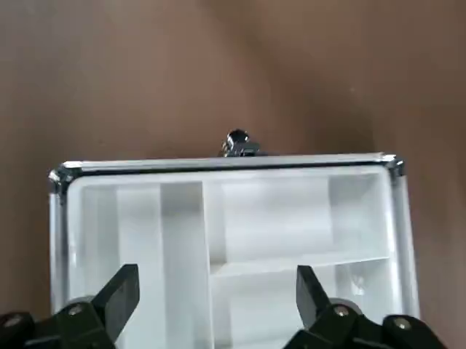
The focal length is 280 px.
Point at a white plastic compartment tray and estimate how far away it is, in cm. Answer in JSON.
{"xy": [217, 240], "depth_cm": 23.9}
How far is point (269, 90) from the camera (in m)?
0.330
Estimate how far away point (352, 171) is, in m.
0.218
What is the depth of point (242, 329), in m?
0.237
